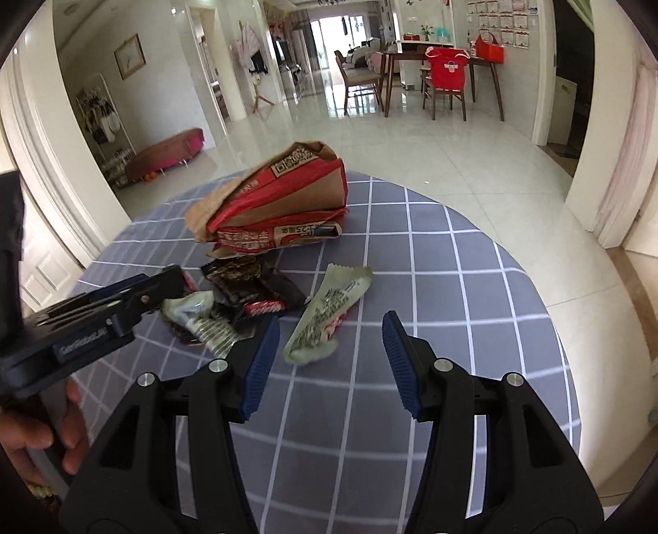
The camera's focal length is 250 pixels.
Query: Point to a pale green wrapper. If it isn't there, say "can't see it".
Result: [329, 317]
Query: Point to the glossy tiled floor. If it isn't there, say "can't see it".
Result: [473, 164]
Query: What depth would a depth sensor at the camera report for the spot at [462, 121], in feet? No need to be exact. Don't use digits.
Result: Seven feet.
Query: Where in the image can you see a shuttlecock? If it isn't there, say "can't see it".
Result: can't see it
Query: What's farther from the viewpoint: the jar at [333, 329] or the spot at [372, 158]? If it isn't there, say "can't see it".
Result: can't see it
